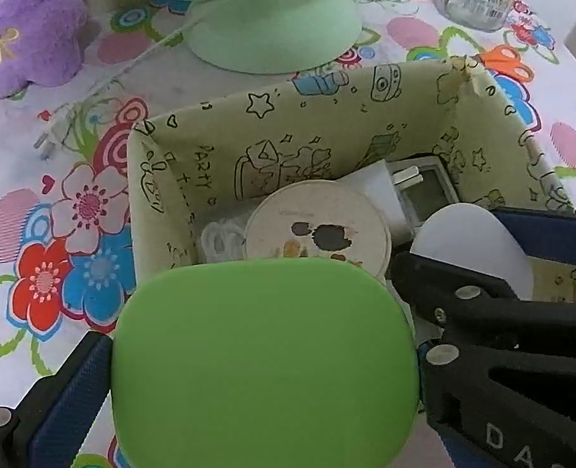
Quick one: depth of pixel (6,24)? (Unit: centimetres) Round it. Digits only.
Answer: 24
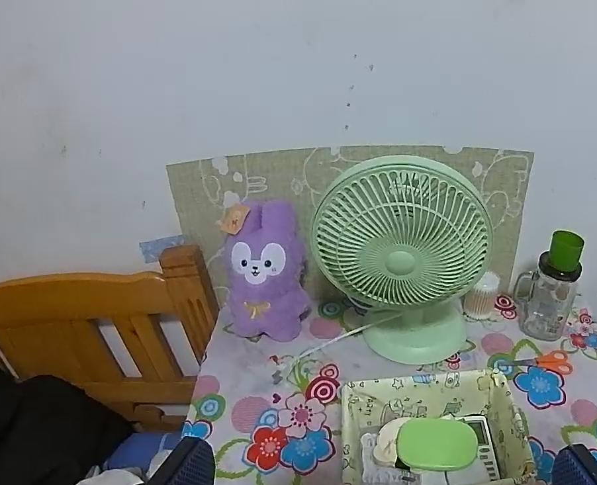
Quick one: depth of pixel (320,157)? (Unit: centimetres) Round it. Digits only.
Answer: 63
